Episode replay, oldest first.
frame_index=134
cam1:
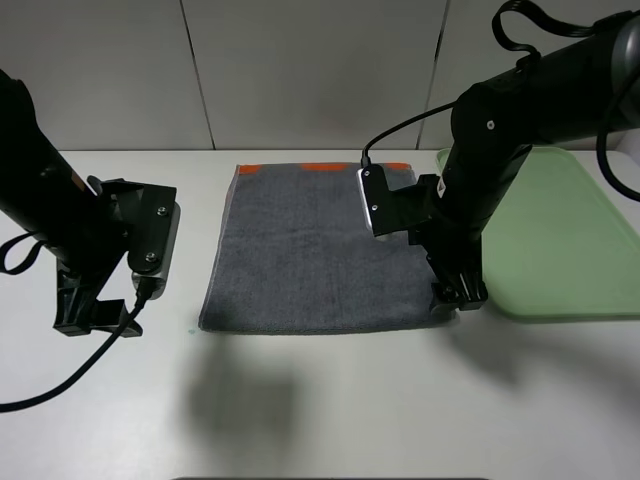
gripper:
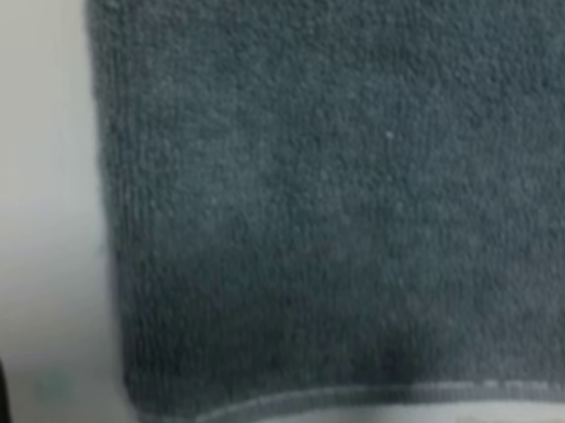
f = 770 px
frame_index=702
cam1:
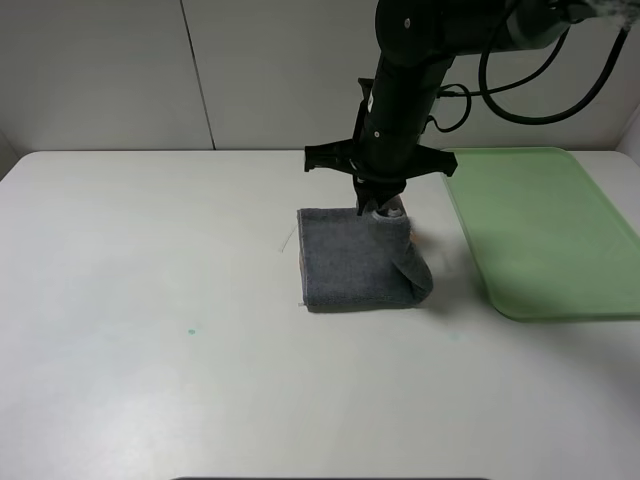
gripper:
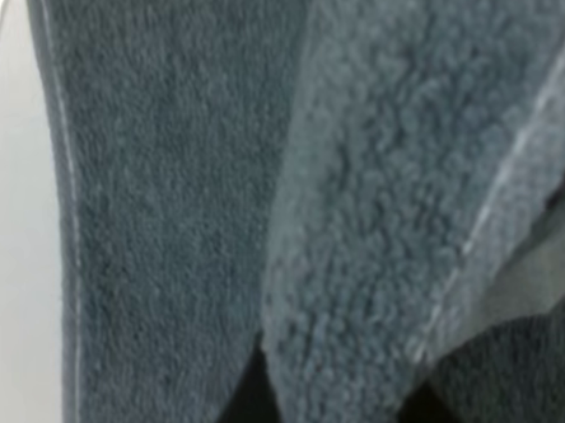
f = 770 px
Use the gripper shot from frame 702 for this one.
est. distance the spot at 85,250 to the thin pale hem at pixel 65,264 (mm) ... 8
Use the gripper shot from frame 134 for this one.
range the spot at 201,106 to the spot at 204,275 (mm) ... 39
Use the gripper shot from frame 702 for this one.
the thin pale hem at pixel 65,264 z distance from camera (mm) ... 224
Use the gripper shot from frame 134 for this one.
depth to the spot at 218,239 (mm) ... 172
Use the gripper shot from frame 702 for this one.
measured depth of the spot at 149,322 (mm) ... 224
